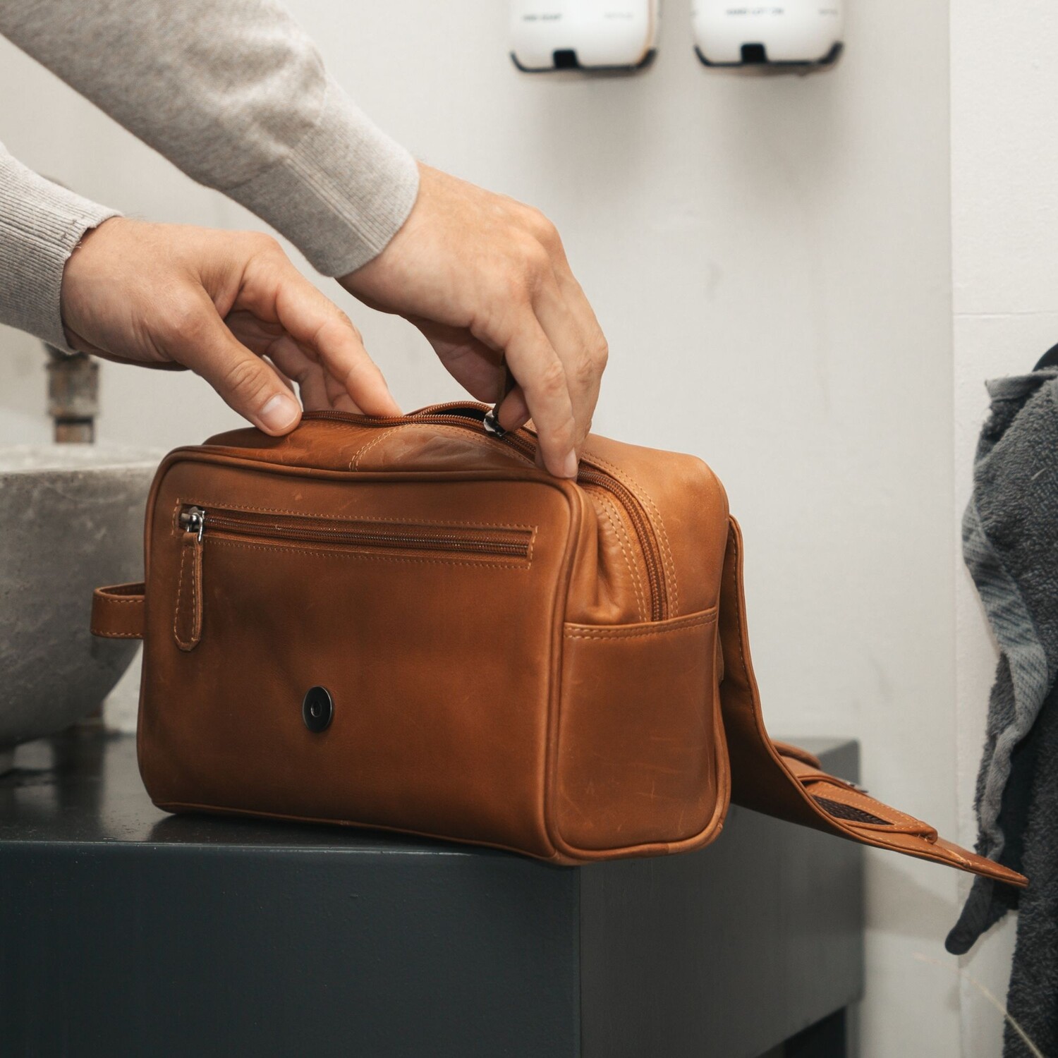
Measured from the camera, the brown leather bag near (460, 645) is eighty-seven centimetres away.
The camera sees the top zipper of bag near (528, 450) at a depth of ninety-two centimetres.
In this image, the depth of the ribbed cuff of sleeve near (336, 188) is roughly eighty-two centimetres.
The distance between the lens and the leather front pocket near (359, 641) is ninety centimetres.
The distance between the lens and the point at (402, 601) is eighty-nine centimetres.
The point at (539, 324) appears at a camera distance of eighty-five centimetres.
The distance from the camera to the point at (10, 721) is one hundred eight centimetres.
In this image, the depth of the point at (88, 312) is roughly ninety-five centimetres.
